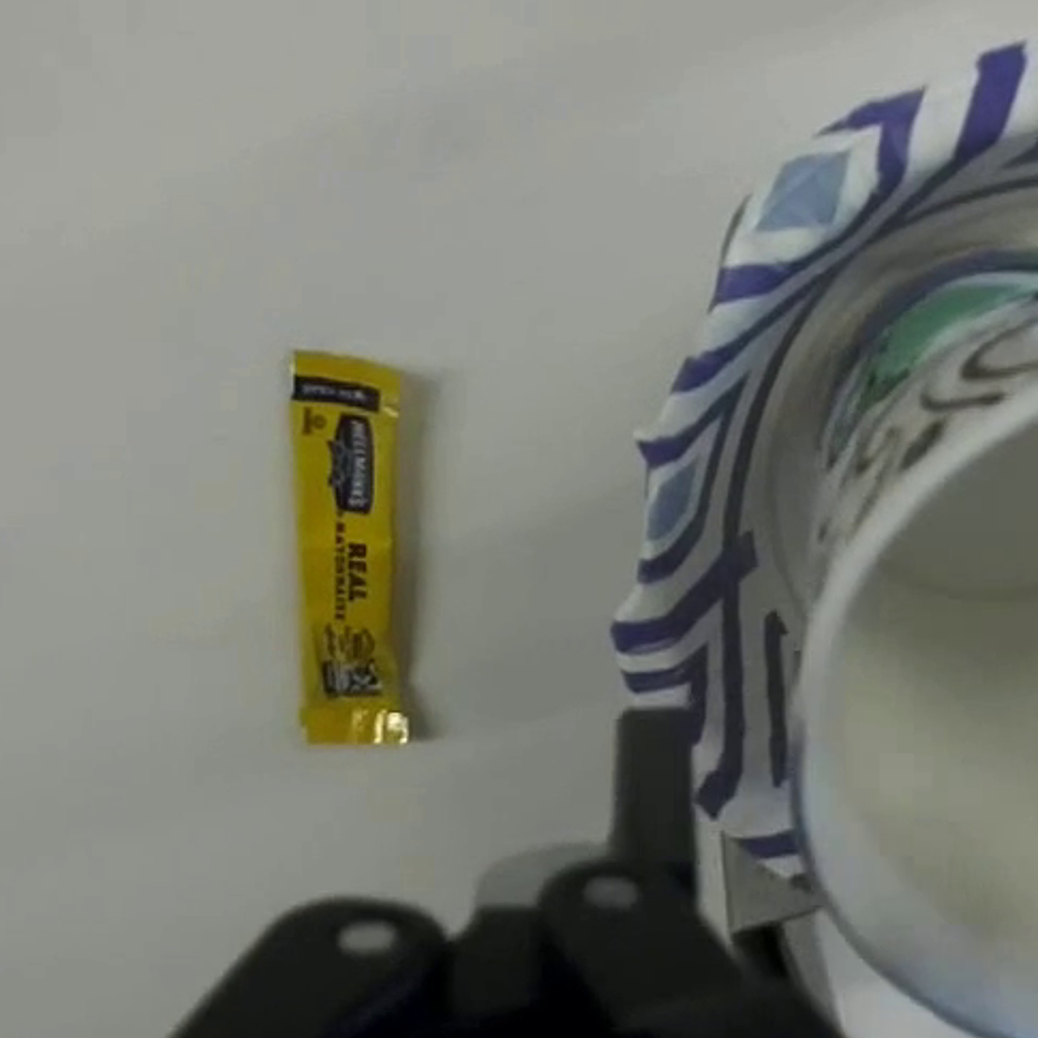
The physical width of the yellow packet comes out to 0.027m.
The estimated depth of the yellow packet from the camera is 0.395m.
